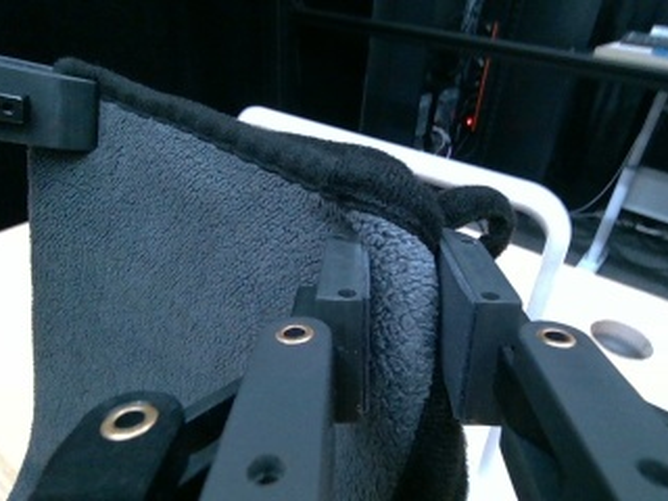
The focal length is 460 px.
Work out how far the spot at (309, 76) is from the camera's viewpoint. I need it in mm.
1523 millimeters
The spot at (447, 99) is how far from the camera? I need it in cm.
182.9 centimeters
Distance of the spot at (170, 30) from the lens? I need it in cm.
119.3 centimeters
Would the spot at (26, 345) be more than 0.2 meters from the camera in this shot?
yes
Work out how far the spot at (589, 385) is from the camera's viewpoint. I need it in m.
0.056 meters
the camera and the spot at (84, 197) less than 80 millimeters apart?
no
